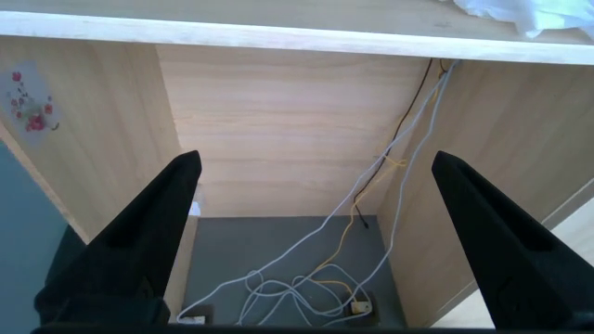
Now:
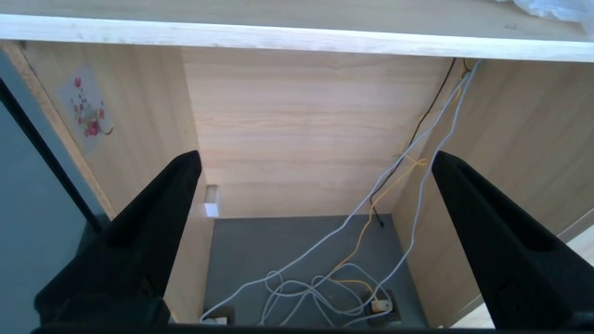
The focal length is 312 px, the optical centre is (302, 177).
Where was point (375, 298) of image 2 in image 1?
[354, 299]
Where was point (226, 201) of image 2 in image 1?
[208, 200]
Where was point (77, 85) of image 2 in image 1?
[16, 79]
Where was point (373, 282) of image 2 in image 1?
[354, 283]
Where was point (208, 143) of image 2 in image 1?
[188, 141]
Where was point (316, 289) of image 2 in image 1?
[296, 289]
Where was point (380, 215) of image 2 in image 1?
[365, 216]
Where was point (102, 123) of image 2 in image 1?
[49, 119]
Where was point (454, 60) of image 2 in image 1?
[431, 61]
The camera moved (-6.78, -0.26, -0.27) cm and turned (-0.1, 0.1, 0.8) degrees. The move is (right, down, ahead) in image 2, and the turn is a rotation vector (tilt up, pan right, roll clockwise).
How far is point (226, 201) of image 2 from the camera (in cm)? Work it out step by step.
In image 1: (208, 200)
Lens distortion: small
Without the rotation = (208, 200) rotated by (0.1, -0.1, -0.8) degrees = (208, 201)
Parallax in x = 208 - 226 = -18 px
Pixels from centre = 208 - 302 = -94 px
Depth = (focal length * move right - pixels from centre * move ahead) / parallax = (312 * (-6.78) - (-94) * (-0.27)) / (-18) = (-2115.36 - 25.38) / (-18) = -2140.74 / (-18) = 118.9 cm
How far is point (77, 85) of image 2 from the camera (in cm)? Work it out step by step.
In image 1: (16, 79)
Lens distortion: too large to triangulate
Depth by eye: about 33.9 cm
